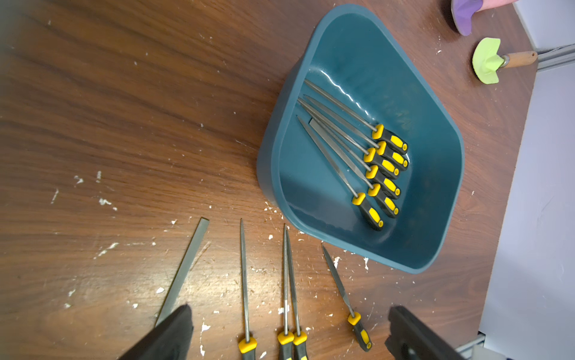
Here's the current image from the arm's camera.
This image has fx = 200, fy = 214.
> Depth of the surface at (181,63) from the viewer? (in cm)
16 centimetres.
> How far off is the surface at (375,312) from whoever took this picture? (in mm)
311 millimetres.
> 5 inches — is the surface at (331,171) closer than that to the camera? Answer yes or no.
No.
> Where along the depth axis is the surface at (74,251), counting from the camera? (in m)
0.14 metres.
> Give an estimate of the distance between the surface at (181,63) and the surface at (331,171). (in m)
0.17 metres.
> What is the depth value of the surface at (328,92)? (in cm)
22 centimetres.
